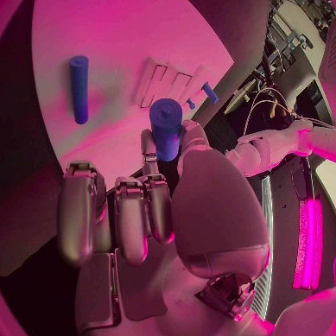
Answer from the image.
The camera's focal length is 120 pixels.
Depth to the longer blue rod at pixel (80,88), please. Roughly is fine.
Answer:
Roughly 6 centimeters.
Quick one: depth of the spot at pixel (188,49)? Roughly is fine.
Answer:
13 centimeters.
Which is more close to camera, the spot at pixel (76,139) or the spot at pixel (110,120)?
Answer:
That's the spot at pixel (76,139).
